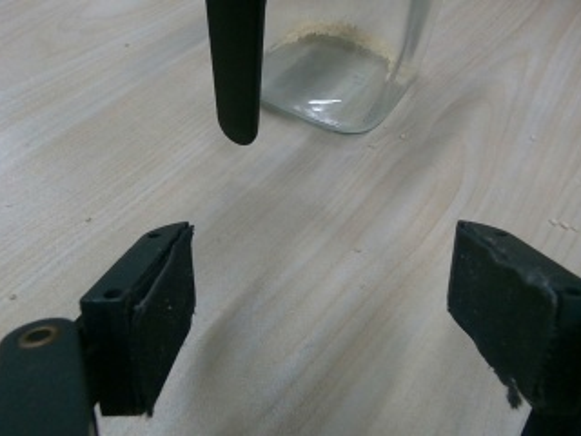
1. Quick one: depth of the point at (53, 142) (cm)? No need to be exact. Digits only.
16
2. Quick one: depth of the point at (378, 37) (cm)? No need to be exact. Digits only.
20
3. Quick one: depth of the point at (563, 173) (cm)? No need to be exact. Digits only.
15
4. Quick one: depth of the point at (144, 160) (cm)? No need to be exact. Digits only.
16
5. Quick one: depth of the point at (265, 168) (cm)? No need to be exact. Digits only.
15
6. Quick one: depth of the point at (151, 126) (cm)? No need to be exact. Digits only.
17
